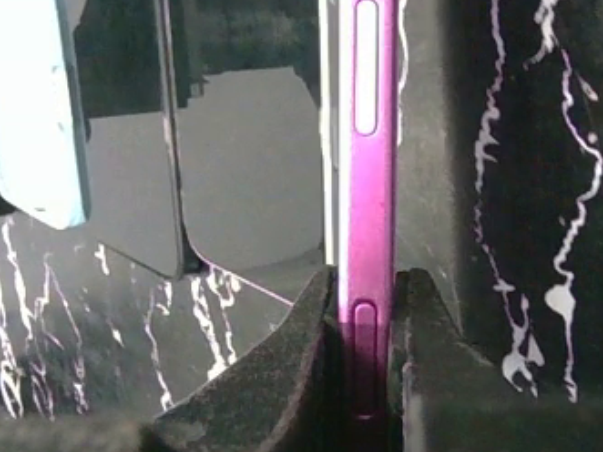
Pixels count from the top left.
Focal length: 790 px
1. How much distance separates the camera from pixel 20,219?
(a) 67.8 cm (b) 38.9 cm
b
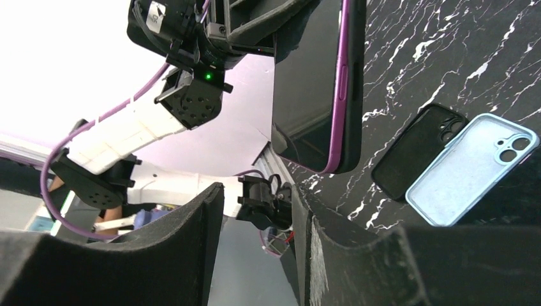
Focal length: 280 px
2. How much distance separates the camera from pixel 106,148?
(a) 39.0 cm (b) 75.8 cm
a
